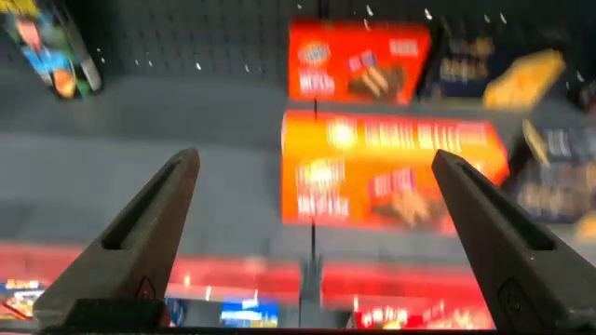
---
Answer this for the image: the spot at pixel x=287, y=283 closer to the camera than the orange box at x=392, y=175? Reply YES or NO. NO
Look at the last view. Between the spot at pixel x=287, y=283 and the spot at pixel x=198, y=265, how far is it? approximately 8.6 centimetres
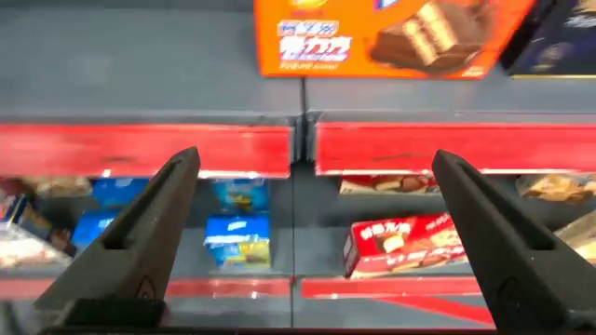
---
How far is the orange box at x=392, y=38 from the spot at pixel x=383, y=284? approximately 45.5 centimetres
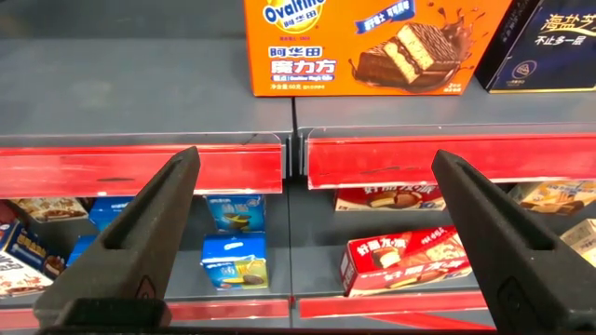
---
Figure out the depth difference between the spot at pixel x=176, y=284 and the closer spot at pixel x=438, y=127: approximately 29.8 centimetres
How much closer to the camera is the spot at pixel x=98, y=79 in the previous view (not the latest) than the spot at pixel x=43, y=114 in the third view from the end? 16.8 centimetres
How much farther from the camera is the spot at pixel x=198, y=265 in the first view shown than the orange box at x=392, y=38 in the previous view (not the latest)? 7.6 centimetres
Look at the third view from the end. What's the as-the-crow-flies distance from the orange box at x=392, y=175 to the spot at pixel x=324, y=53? approximately 22.7 centimetres
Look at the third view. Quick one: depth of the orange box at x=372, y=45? approximately 22.0 centimetres
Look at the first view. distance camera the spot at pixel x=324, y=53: approximately 40.7 centimetres
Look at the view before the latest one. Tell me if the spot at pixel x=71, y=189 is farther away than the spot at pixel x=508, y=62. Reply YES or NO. YES
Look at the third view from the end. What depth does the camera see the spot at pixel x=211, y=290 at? approximately 29.9 centimetres
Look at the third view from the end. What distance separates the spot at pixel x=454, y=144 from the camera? approximately 25.1 centimetres
